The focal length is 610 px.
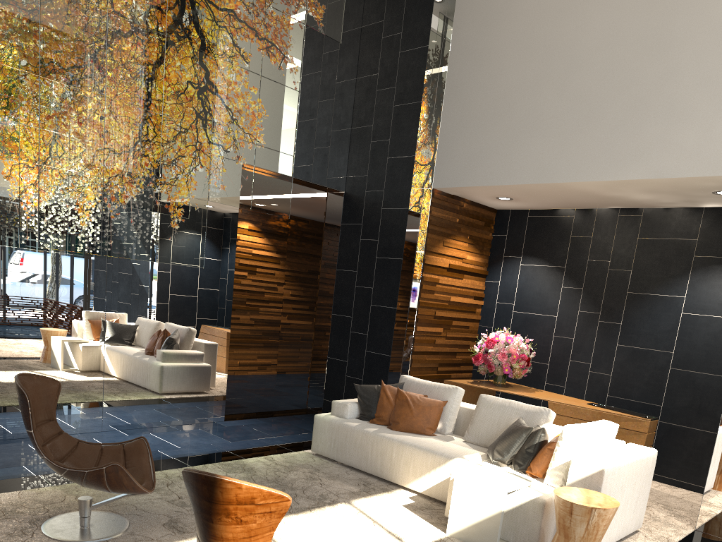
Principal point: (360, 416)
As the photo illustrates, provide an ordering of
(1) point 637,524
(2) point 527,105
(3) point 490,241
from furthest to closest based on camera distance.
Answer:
(3) point 490,241 → (2) point 527,105 → (1) point 637,524

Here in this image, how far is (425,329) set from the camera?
7.01 metres

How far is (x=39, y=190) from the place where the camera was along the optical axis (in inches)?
169

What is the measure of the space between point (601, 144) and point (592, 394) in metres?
2.66

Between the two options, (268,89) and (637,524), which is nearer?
(637,524)

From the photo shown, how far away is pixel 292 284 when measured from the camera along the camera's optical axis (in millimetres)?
10934

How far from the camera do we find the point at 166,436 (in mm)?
6042

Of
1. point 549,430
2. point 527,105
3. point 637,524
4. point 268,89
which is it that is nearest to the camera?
point 637,524

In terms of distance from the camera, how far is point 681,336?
20.3 feet

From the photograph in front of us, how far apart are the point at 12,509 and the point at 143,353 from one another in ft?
8.25

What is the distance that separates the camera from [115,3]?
4.37 meters

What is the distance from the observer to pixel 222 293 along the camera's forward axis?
6.58m

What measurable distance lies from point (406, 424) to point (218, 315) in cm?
256

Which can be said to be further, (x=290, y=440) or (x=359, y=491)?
(x=290, y=440)

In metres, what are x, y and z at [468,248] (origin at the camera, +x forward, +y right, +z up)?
(7.29, 1.29, 2.02)

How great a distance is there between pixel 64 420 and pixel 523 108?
5253 millimetres

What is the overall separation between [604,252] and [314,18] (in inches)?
148

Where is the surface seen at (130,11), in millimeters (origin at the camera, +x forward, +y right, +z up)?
(4452, -1686, 2967)

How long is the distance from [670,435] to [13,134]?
6.34m

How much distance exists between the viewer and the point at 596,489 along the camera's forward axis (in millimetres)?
3994

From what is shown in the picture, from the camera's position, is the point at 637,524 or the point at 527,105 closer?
the point at 637,524

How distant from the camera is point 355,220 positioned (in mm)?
7426

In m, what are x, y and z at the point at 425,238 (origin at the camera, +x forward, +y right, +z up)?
(6.72, 0.71, 1.98)
